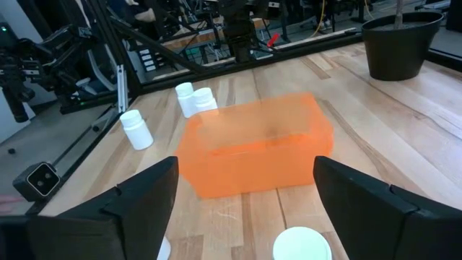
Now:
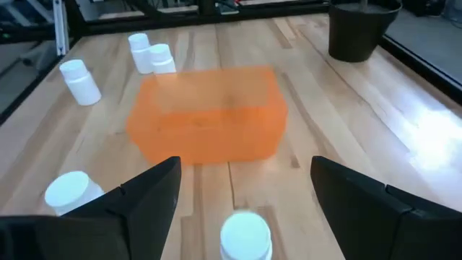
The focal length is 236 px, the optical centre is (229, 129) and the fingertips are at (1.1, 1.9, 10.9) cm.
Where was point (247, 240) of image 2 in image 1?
[302, 254]
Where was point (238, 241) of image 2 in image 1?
[292, 255]
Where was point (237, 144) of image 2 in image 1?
[283, 165]
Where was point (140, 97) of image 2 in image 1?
[186, 133]
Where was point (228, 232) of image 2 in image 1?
[279, 246]
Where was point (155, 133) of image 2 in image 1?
[202, 166]
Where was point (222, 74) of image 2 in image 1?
[261, 105]
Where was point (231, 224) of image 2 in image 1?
[282, 238]
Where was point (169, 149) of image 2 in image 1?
[216, 179]
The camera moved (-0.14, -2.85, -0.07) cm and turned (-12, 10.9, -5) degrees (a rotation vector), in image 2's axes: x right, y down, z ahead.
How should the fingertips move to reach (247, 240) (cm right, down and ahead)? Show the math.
In image 1: (302, 254)
Lens distortion: small
With the camera's turn undone = (302, 254) rotated by (12, -10.9, 5) degrees = (243, 196)
Disparity in y = 196 − 240 = -44 px
Pixels from centre = 196 − 129 = 67 px
Depth = (focal length × move down − pixels from centre × move ahead) / disparity = (236 × (-2.85) − 67 × (-0.07)) / (-44) = (-672.6 − (-4.69)) / (-44) = -667.91 / (-44) = 15.2 cm
Right of the camera = (x − centre x) × depth / focal length = (247 − 229) × 15.2 / 236 = 1.2 cm
Down from the camera = (y − centre y) × depth / focal length = (240 − 129) × 15.2 / 236 = 7.1 cm
Offset = (right, down, depth) − fingertips = (1.2, 7.1, 15.2) − (1.1, 1.9, 10.9) = (0.1, 5.2, 4.3) cm
Would the fingertips close on that exact spot? no
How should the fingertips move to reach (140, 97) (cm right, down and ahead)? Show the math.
In image 1: (186, 133)
Lens distortion: small
With the camera's turn undone = (186, 133) rotated by (12, -10.9, 5) degrees = (138, 76)
Disparity in y = 76 − 97 = -21 px
Pixels from centre = 76 − 129 = -53 px
Depth = (focal length × move down − pixels from centre × move ahead) / disparity = (236 × (-2.85) − (-53) × (-0.07)) / (-21) = (-672.6 − 3.71) / (-21) = -676.31 / (-21) = 32.2 cm
Right of the camera ≈ -12.3 cm
Down from the camera ≈ -4.4 cm
Offset = (right, down, depth) − fingertips = (-12.3, -4.4, 32.2) − (1.1, 1.9, 10.9) = (-13.4, -6.3, 21.3) cm
Would the fingertips close on that exact spot? no
